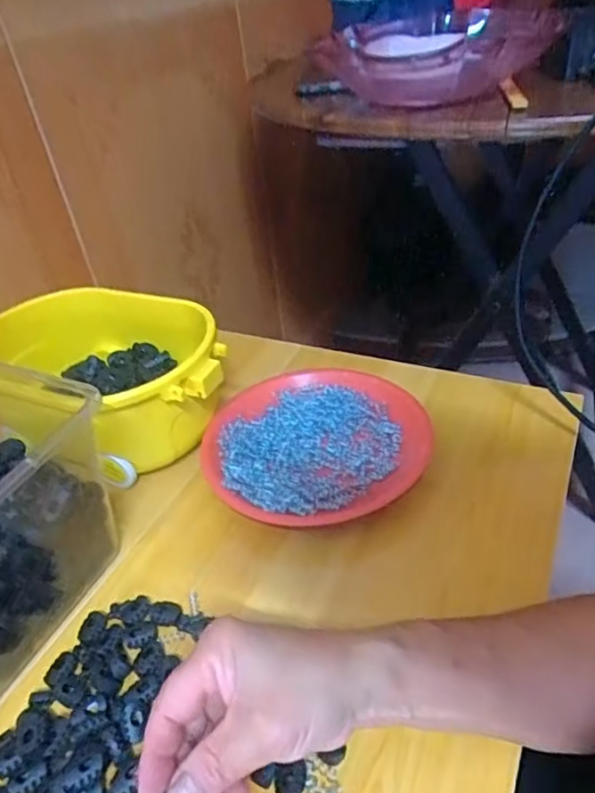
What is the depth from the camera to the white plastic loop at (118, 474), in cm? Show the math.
Opposite edges: (101, 471), (137, 471)
Real size parallel to the image plane ≈ 3.1 cm
Size in pixels = 137 - 101 = 36 px
Focal length ≈ 570 px
Depth = focal length · real size / size in pixels = 570 · 3.1 / 36 = 49.1 cm
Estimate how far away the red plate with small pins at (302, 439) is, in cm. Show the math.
Opposite edges: (200, 451), (431, 451)
Real size parallel to the image plane ≈ 20.6 cm
Size in pixels = 431 - 200 = 231 px
Depth = focal length · real size / size in pixels = 570 · 20.6 / 231 = 50.8 cm
